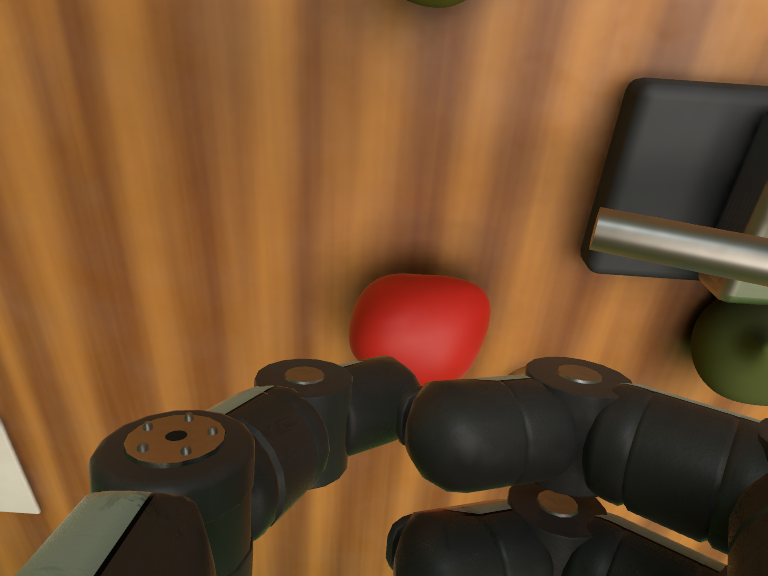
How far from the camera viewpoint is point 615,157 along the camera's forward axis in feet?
1.019

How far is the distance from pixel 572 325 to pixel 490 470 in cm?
33.0

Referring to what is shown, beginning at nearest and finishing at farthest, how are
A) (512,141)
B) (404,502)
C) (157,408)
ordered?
(512,141) → (157,408) → (404,502)

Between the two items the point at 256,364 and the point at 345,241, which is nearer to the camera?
the point at 345,241

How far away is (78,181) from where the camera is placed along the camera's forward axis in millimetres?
350

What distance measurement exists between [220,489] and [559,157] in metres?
0.306

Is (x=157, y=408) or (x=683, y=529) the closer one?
(x=683, y=529)

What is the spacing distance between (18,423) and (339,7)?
450 mm

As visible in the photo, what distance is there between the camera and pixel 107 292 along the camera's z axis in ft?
1.297

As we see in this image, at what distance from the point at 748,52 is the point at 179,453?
0.359 m

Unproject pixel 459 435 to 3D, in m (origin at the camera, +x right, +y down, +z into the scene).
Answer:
(0.013, 0.026, 0.091)

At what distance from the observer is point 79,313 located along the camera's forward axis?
406mm

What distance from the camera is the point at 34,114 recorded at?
32.8 centimetres

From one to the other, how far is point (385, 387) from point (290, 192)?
24.0 centimetres

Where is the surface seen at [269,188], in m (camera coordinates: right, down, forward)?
(-0.076, -0.066, 0.349)

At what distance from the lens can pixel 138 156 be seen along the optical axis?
34.0 cm

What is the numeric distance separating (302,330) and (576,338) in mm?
212

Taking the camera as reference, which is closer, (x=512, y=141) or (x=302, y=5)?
(x=302, y=5)

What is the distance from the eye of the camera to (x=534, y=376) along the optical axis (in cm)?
10.4

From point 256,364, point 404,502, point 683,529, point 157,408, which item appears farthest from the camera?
point 404,502

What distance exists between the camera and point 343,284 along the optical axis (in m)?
0.385

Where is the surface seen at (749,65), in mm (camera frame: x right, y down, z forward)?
(211, -128, 301)

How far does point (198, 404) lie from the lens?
0.452 meters
